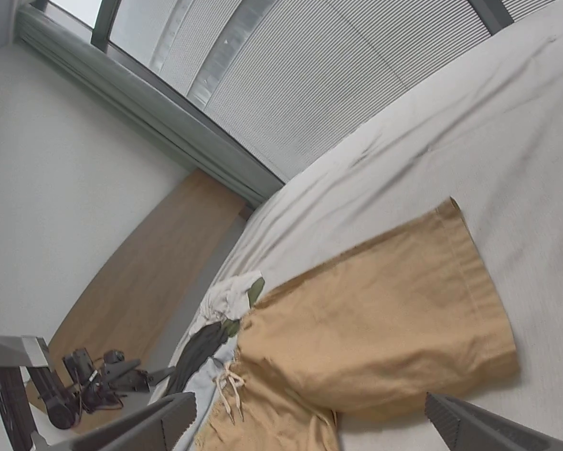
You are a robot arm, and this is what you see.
The camera is separated from the point at x=395, y=80 by 0.99 metres.
Between the point at x=178, y=204 and the point at x=466, y=169, the one closer to the camera is the point at x=466, y=169.
In camera coordinates, the point at x=507, y=296 has a depth of 0.15 metres.
Going straight from the point at x=466, y=169 to the point at x=179, y=259 covers 1.23 metres.
